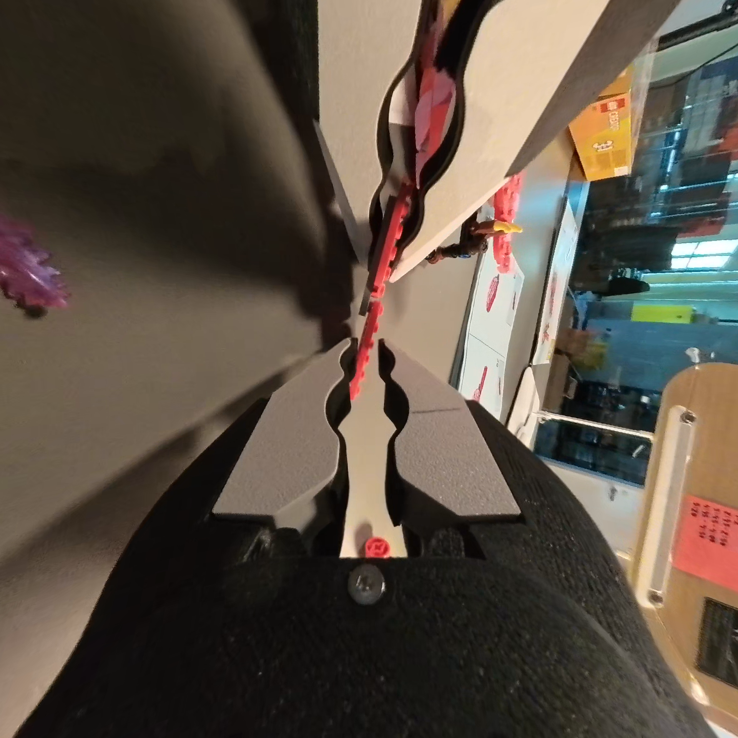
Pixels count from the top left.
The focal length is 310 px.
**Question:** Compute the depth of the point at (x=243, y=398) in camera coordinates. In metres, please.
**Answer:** around 0.115 metres

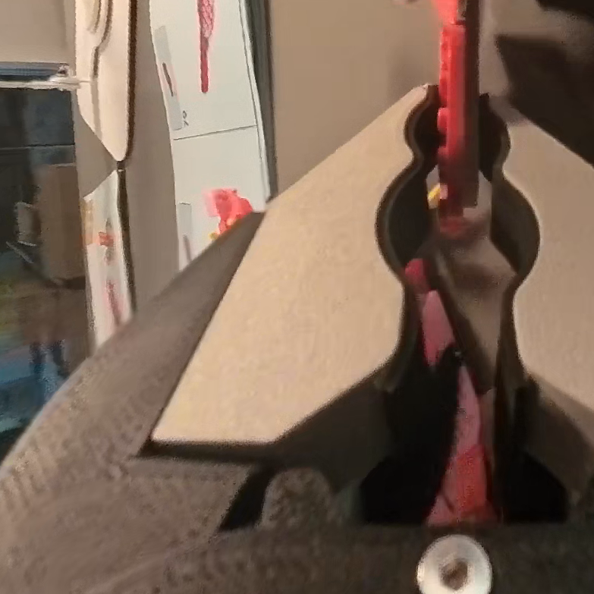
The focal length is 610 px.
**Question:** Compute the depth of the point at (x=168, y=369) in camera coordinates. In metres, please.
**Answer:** around 0.081 metres

